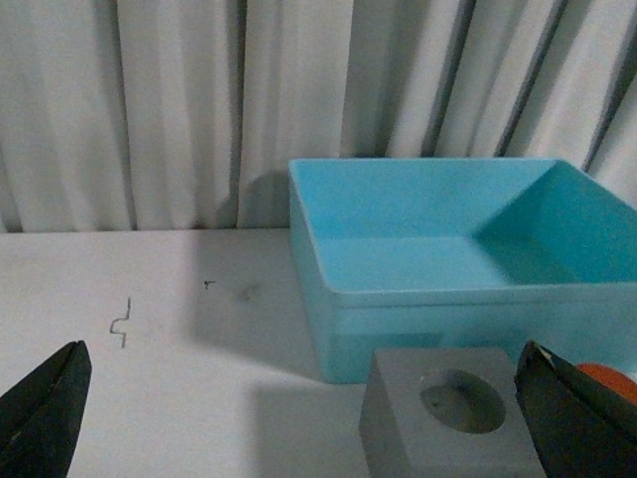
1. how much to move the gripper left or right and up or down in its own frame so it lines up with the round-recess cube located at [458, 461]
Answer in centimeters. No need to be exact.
Aligning the claw with the round-recess cube located at [458, 461] in the gripper's frame takes 10 centimetres right and 17 centimetres down.
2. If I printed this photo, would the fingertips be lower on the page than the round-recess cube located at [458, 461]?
No.
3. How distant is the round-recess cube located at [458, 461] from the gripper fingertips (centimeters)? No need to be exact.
The round-recess cube located at [458, 461] is 22 centimetres away.
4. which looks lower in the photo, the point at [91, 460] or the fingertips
The point at [91, 460] is lower in the photo.
